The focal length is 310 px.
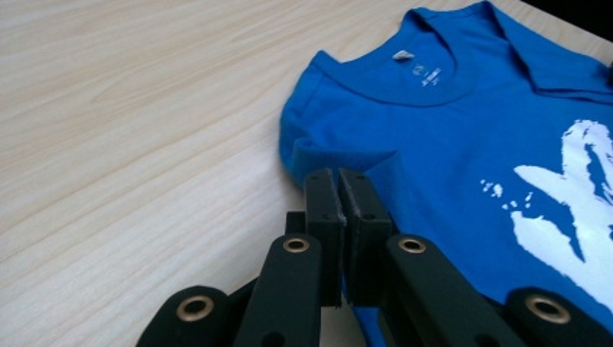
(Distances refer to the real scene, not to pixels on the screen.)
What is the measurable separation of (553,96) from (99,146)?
305mm

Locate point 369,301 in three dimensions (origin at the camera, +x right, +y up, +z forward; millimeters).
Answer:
(16, -32, 79)

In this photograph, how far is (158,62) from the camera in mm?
199

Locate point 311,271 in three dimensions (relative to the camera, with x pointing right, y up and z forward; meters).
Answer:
(0.001, -0.019, 0.062)

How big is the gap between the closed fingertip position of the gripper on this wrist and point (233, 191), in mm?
59

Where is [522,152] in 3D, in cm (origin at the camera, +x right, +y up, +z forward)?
(13.5, 1.3, 19.5)

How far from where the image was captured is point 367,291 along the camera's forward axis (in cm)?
7.9

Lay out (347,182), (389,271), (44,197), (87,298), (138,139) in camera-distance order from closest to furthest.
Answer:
(389,271), (347,182), (87,298), (44,197), (138,139)

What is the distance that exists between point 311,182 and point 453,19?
26.9 centimetres

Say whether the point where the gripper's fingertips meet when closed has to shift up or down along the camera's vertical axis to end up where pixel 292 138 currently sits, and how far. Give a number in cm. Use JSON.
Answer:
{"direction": "up", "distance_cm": 2.6}

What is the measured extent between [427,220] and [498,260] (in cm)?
3.7

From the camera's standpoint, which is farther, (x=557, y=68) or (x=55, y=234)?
(x=557, y=68)

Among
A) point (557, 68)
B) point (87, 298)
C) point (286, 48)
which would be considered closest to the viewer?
point (87, 298)

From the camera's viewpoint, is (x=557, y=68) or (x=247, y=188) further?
(x=557, y=68)

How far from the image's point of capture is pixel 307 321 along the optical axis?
0.049 metres

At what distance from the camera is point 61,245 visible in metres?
0.126

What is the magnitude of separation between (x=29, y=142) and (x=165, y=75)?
78 millimetres

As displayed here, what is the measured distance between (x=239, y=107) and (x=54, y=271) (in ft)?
0.380

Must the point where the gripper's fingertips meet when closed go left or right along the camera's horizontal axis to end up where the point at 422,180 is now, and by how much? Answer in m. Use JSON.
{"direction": "right", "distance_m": 0.053}

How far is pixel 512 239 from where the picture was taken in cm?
15.6

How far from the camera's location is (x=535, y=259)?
15.1cm

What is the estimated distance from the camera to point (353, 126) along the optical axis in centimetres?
18.4

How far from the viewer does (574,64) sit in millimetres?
258

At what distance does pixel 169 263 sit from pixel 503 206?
0.168 m

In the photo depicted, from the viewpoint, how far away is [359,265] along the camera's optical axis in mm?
78

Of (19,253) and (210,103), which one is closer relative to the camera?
(19,253)

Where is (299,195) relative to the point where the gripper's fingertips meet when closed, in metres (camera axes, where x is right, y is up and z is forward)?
(-0.013, -0.004, 0.042)
